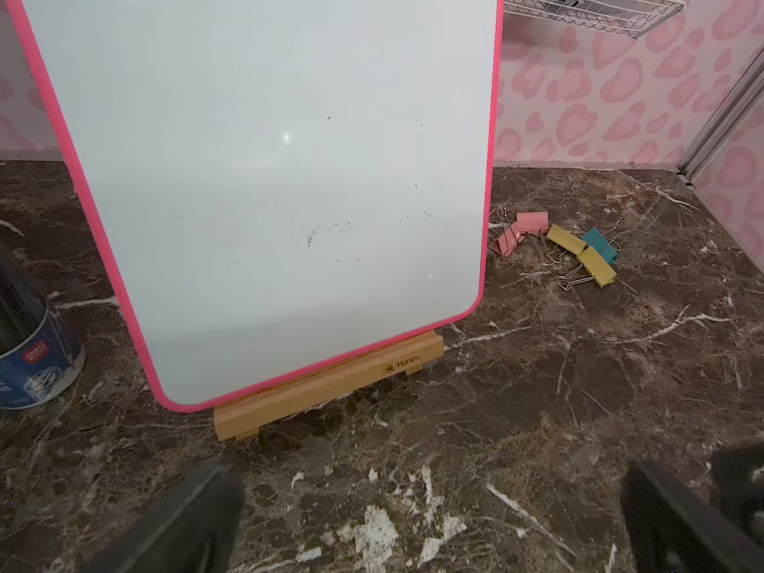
| sideways move to the bare wooden stand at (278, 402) | 12 centimetres to the left |
| fingertips to the bare wooden stand along approach axis | 16 centimetres |
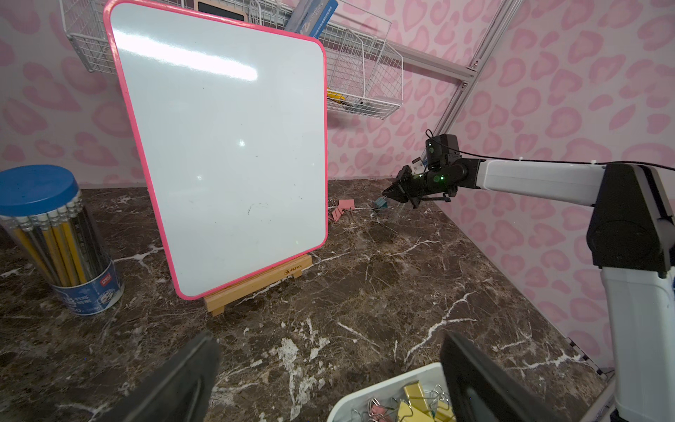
| sideways move to the bare wooden stand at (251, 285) | 13 centimetres to the left |
| fingertips to the bare wooden stand along approach axis | 23 centimetres |
